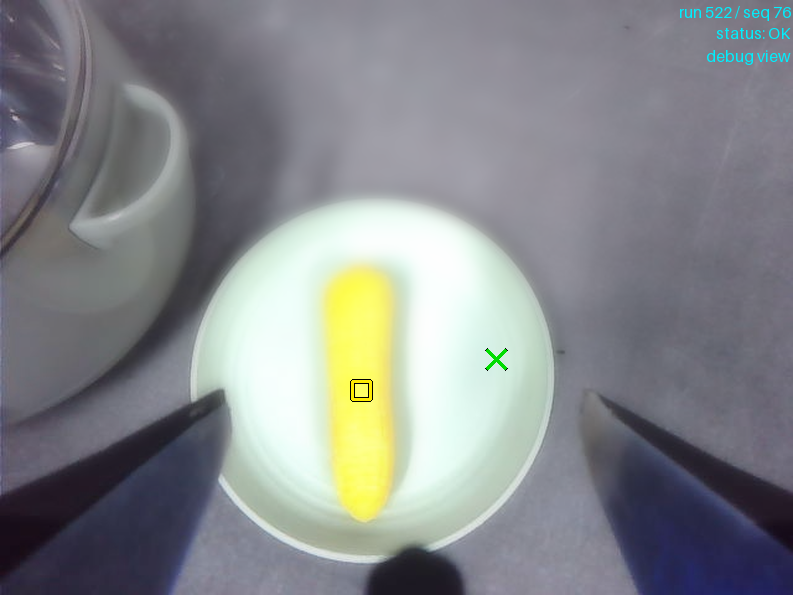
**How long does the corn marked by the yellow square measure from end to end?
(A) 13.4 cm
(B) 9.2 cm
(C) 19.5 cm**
(A)

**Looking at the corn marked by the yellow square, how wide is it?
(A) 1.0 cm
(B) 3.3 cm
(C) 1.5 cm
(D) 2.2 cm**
(B)

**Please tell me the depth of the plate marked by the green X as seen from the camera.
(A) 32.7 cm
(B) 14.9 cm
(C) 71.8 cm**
(A)

